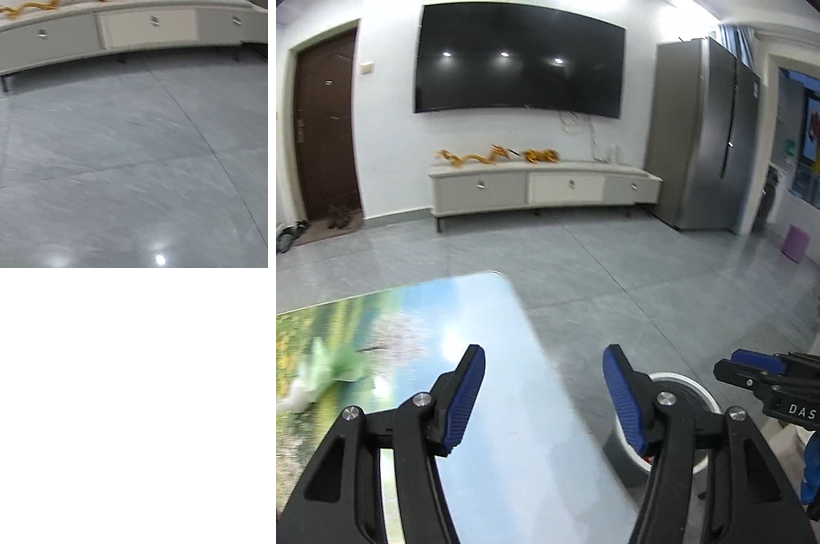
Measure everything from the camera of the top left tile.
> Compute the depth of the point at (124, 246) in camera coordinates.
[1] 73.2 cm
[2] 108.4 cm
[1]
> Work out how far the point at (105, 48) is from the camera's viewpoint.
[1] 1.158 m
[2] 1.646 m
[2]
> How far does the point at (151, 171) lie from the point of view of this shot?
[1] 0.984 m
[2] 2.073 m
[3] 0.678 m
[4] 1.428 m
[1]
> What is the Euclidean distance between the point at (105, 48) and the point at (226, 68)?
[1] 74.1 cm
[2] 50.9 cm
[1]
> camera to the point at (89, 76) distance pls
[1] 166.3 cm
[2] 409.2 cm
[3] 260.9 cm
[1]
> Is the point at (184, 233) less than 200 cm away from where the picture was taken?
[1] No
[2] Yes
[2]
